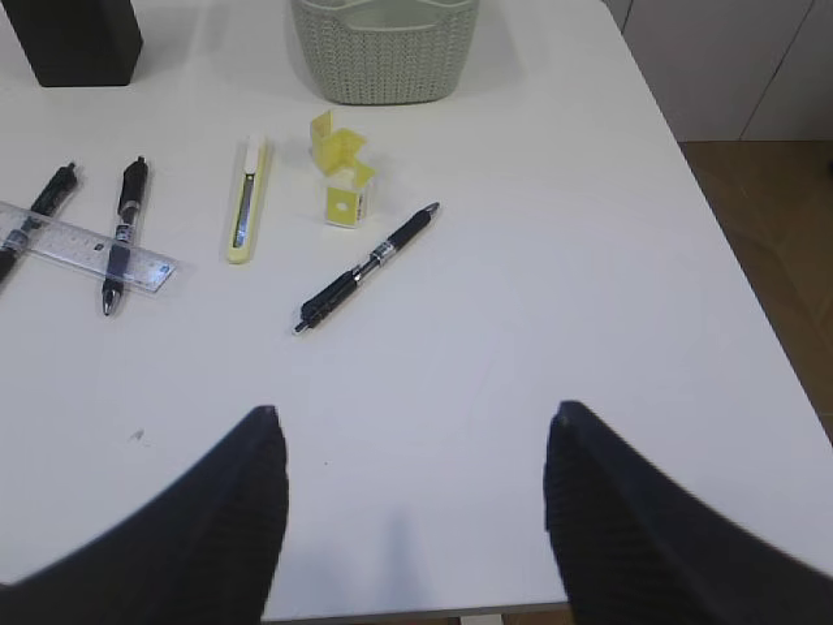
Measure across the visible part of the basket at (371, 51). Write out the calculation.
Actual size: about 13.3 cm
Edge pixels: (303, 52), (467, 52)
Size in pixels = 467 - 303 = 164 px
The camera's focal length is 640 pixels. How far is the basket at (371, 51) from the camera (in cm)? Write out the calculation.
Depth = focal length * actual size / size in pixels = 640 * 13.3 / 164 = 51.9 cm
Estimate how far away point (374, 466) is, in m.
0.350
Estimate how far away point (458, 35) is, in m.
0.506
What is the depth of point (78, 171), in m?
0.487
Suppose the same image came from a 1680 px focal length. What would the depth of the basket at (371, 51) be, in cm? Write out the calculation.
Depth = focal length * actual size / size in pixels = 1680 * 13.3 / 164 = 136.2 cm
